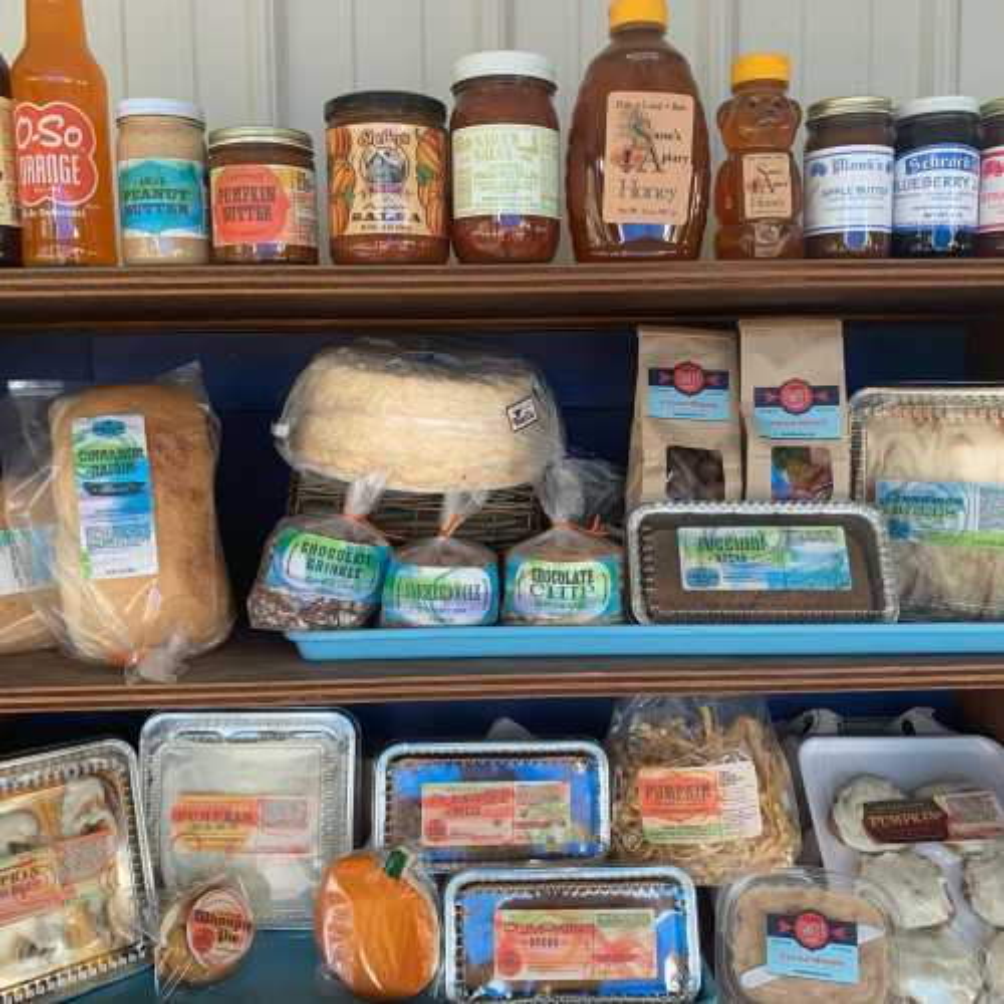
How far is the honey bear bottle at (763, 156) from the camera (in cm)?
100.6
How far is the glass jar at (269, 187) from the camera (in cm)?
95.7
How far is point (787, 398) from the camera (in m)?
1.120
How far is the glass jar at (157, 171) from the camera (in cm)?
96.0
